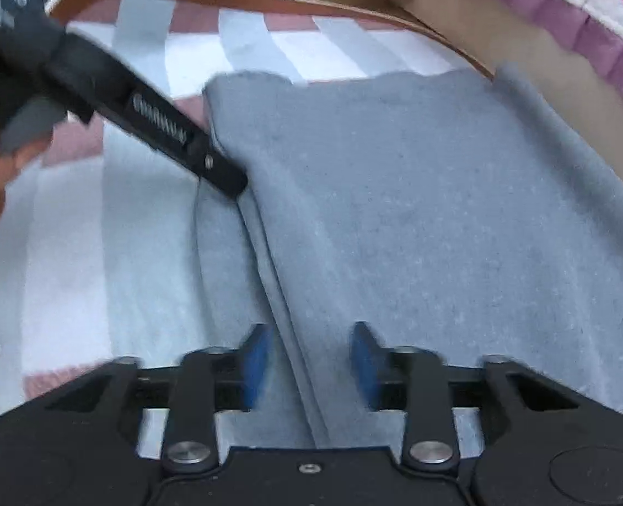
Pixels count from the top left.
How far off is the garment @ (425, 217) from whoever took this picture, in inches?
About 10.0 in

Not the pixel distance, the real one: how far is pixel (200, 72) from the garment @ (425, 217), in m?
About 0.258 m

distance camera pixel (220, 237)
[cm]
About 21.9 cm

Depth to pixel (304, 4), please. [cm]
About 49.9 cm

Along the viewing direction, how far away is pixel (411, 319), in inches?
About 8.0 in

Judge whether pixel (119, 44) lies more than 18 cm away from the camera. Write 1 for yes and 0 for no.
1

